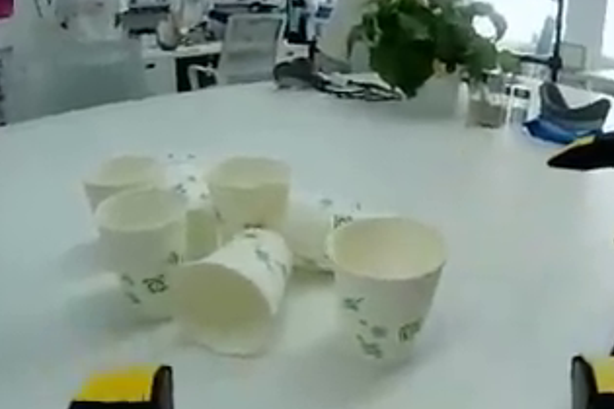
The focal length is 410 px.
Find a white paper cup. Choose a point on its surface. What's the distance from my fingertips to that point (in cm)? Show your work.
Where the fingertips would meet: pixel (362, 333), depth ≈ 12.4 cm
White paper cup: pixel (248, 185), depth ≈ 33.0 cm
Forward = object depth − fingertip depth = 33.0 − 12.4 = 20.6 cm
Right of the fingertips ≈ -9.8 cm
Down from the fingertips ≈ -4.1 cm
Total distance = √(forward² + right² + down²) = √(20.6² + (-9.8)² + (-4.1)²) = 23.2 cm
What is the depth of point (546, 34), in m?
2.093
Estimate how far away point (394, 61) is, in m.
0.902
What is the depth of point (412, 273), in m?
0.266
